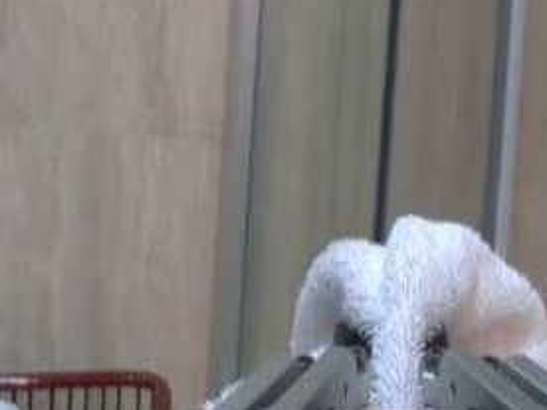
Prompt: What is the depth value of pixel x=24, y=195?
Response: 29.0 inches.

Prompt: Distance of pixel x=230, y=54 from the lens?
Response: 29.8 inches.

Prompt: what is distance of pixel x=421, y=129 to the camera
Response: 16.5 inches.

